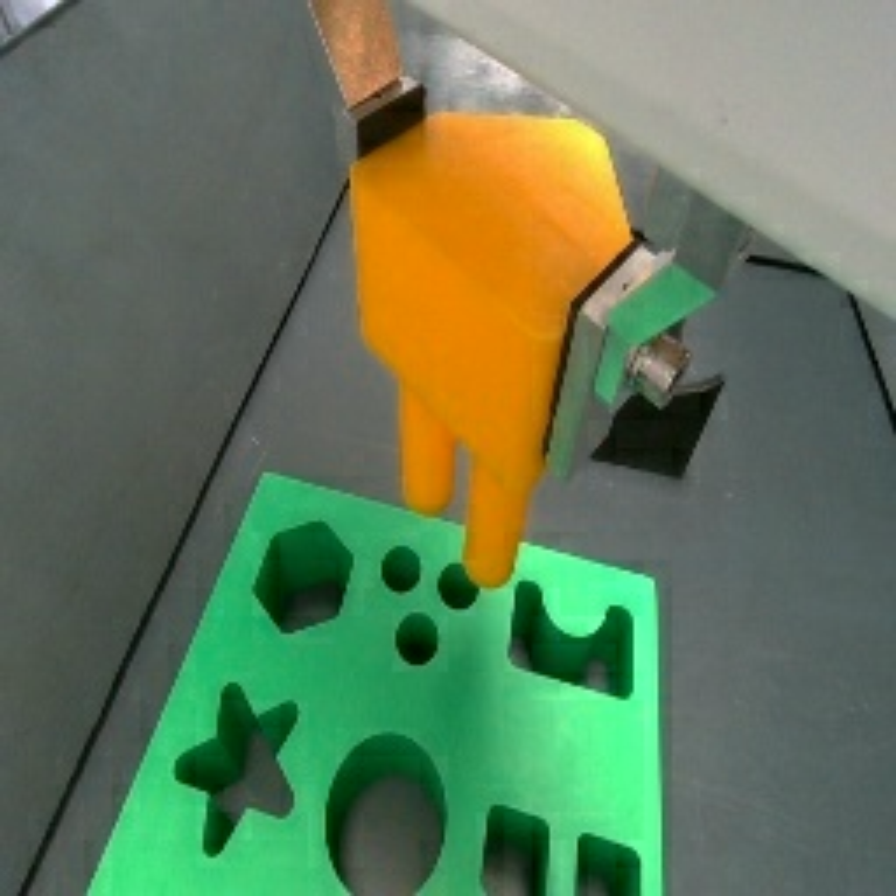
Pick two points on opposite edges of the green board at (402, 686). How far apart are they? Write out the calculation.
True size ≈ 23.3 cm
Edge pixels: (176, 686), (656, 686)
Size in pixels = 656 − 176 = 480 px
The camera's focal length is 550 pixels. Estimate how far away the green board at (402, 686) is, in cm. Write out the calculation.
Distance from the camera = focal length × true size ÷ size in pixels = 550 × 23.3 ÷ 480 = 26.7 cm
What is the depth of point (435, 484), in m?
0.198
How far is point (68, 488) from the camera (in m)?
0.308
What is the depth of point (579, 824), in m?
0.237
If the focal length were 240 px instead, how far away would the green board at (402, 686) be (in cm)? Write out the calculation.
Distance from the camera = focal length × true size ÷ size in pixels = 240 × 23.3 ÷ 480 = 11.7 cm
